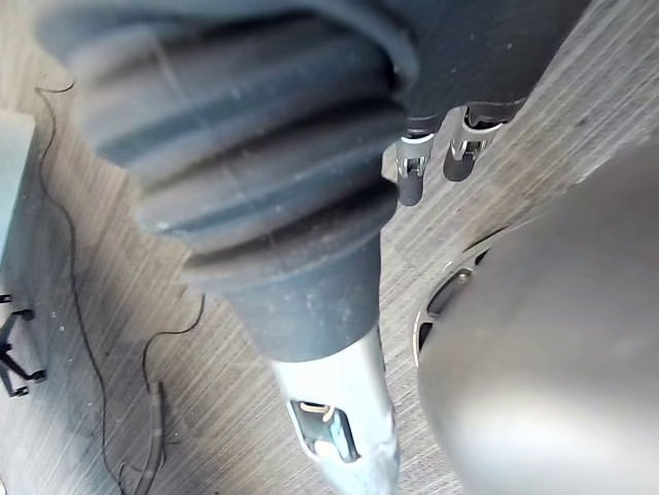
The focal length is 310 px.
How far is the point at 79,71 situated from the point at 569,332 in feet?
0.592

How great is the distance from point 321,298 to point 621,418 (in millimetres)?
131

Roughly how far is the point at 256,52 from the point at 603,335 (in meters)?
0.160

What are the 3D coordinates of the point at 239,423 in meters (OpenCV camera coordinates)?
(-0.240, 0.473, 0.907)

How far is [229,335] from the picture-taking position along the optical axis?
88.7 cm

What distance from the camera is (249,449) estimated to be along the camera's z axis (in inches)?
35.48

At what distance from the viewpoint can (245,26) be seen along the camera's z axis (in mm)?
37

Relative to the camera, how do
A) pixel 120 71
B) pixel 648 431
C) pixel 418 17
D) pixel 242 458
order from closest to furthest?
pixel 120 71 < pixel 418 17 < pixel 648 431 < pixel 242 458

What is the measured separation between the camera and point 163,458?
108.2cm

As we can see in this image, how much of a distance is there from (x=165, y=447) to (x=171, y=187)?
1.326 meters

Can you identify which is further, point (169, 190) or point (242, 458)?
point (242, 458)

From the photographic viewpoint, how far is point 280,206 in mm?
48

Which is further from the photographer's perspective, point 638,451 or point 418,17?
point 638,451

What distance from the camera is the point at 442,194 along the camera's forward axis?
596 mm

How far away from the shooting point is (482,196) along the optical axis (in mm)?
567

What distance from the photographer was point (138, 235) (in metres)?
1.014

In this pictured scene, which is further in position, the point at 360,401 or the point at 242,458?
the point at 242,458

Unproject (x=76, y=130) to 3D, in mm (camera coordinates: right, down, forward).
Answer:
(-885, -468, 1117)

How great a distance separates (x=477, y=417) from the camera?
12.0 centimetres

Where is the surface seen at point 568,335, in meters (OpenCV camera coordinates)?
(0.109, 0.033, 0.137)

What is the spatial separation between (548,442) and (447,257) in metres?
0.508

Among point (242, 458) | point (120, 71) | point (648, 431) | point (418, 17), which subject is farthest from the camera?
point (242, 458)

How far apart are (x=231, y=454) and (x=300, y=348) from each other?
3.545ft
